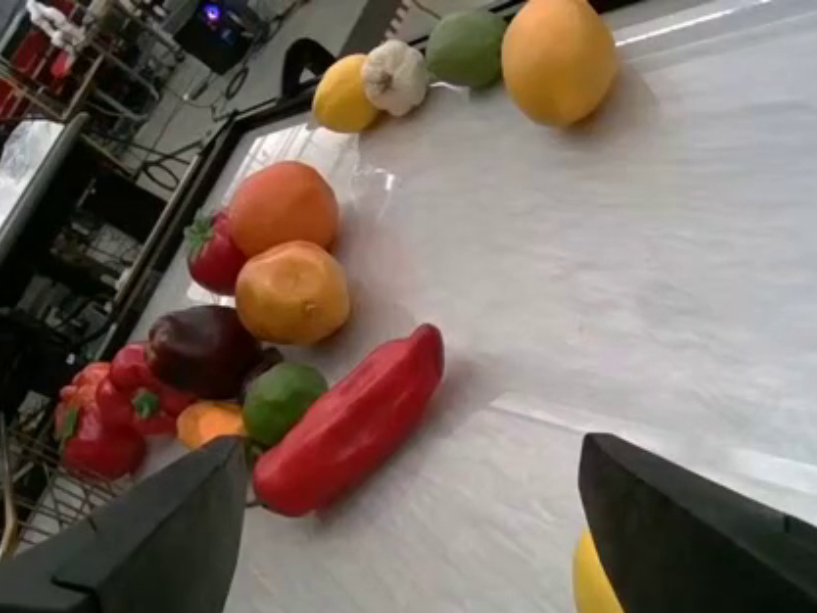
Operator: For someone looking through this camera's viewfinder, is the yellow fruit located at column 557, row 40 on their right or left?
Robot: Right
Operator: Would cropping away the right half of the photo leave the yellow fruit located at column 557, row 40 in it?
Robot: No
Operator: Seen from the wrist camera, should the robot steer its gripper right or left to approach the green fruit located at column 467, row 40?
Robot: Right
